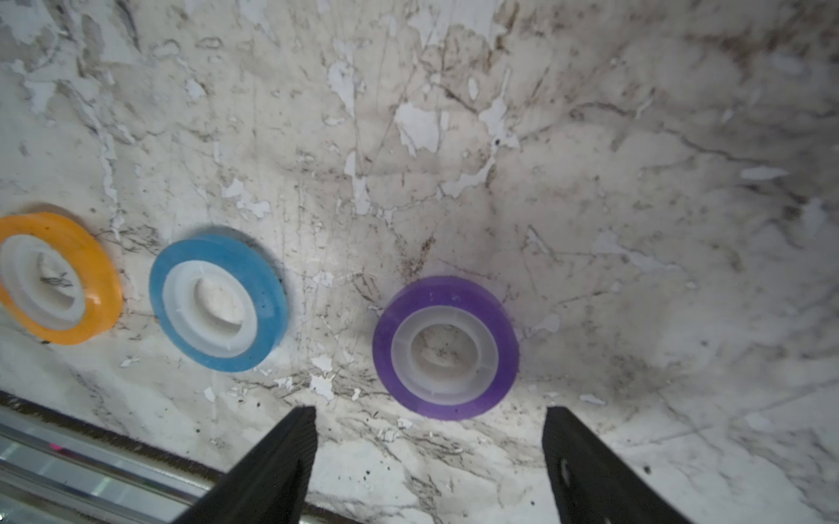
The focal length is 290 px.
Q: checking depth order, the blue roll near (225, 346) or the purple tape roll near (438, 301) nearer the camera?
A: the purple tape roll
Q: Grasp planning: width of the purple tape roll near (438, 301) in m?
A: 0.052 metres
